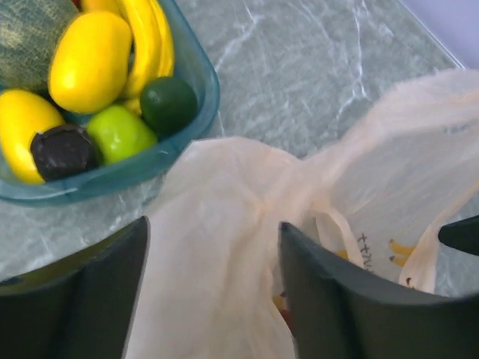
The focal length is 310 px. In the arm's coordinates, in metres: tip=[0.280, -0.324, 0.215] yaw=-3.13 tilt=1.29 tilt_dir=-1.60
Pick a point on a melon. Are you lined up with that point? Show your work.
Melon: at (17, 31)
Spot straight below the gripper: (192, 280)
Error right in the image ≈ -0.178 m
Error up in the image ≈ 0.201 m
Image right, in the arm's axes = (cos(yaw), sin(yaw)) = (cos(-3.13), sin(-3.13)) = (-1.000, -0.012)
Image up, in the arm's axes = (-sin(yaw), cos(yaw)) = (0.012, -1.000)
Move = error right · image right + error up · image up = -0.178 · (-1.000, -0.012) + 0.201 · (0.012, -1.000) = (0.180, -0.199) m
New position = tip + move = (0.280, -0.324) + (0.180, -0.199) = (0.460, -0.523) m
Length of the move = √(0.180² + (-0.199)²) = 0.268 m
Lined up (within 0.02 m)? 0.268 ≥ 0.02, so no
